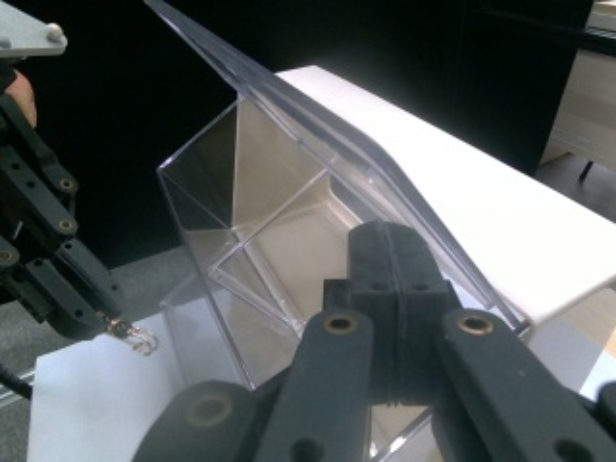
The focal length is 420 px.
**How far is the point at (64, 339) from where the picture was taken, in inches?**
53.5

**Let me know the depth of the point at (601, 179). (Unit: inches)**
65.9

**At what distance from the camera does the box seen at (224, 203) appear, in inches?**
14.1

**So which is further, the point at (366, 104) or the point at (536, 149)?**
point at (536, 149)

